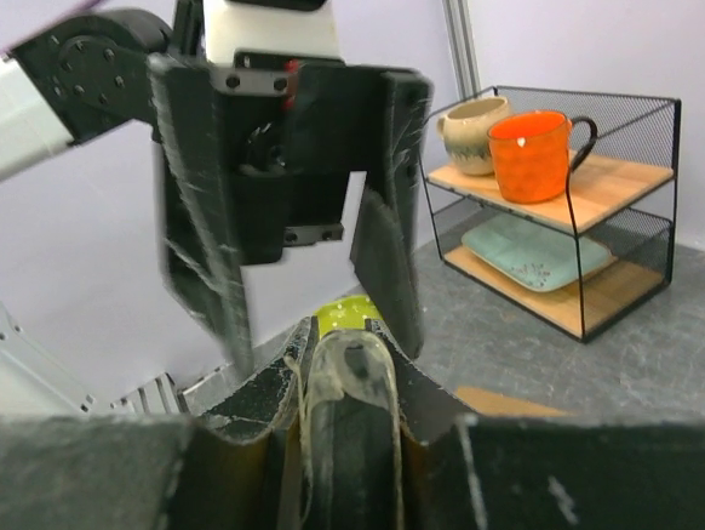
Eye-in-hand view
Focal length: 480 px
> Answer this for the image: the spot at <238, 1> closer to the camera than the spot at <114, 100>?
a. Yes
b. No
a
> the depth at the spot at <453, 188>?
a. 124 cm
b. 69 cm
b
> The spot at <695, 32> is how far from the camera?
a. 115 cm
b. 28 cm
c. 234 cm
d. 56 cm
d
